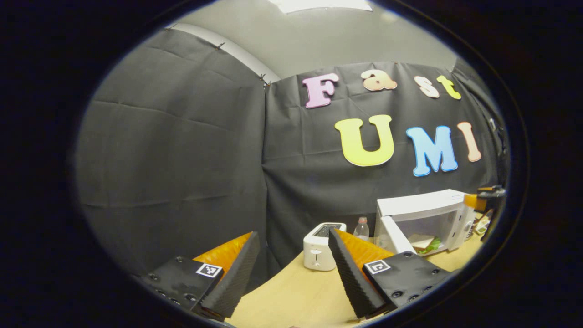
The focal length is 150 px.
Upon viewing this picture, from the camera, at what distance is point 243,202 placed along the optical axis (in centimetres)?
73.4

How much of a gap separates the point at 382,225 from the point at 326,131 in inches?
26.15

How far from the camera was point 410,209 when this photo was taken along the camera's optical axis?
357mm

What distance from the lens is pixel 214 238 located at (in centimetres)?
52.9

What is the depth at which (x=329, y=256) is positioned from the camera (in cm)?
41.1

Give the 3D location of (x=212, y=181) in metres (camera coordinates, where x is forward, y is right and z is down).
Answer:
(0.600, -0.362, 0.076)

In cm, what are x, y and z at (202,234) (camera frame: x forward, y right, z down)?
(48.6, -39.1, 33.8)

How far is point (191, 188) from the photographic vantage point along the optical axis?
50.1cm

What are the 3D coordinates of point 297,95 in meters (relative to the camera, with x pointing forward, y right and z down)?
(0.993, 0.048, -0.614)

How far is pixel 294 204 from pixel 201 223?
1.797 feet

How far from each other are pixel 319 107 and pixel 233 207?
2.876 ft

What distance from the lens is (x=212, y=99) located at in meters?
0.63

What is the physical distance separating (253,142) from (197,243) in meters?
0.73

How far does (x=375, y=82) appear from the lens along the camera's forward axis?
0.75m

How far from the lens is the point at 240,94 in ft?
2.69

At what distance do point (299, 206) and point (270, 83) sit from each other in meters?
1.25

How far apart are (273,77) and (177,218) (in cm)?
266.3

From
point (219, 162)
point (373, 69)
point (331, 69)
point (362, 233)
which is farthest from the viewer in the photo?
point (331, 69)

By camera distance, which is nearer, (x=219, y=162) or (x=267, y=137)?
(x=219, y=162)

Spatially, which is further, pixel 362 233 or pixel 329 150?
pixel 329 150

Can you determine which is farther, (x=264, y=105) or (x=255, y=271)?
(x=264, y=105)

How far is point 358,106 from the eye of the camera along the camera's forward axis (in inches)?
30.92

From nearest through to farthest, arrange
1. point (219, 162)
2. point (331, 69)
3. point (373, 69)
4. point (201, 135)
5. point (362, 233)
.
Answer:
point (362, 233) < point (201, 135) < point (219, 162) < point (373, 69) < point (331, 69)
